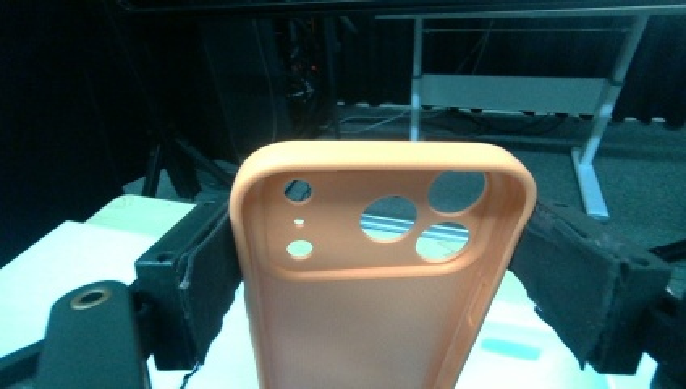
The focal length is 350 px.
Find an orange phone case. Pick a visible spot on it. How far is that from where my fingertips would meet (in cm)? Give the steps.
Where the fingertips would meet: pixel (370, 214), depth: about 11.2 cm
Orange phone case: pixel (364, 312), depth: about 10.3 cm
Forward = object depth - fingertip depth = 10.3 - 11.2 = -0.9 cm
Right of the fingertips: about -0.2 cm
Down from the fingertips: about 2.8 cm
Distance = sqrt(forward^2 + right^2 + down^2) = sqrt((-0.9)^2 + (-0.2)^2 + 2.8^2) = 2.9 cm
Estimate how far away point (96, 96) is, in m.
1.224
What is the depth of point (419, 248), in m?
0.446
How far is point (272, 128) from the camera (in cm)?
152.0
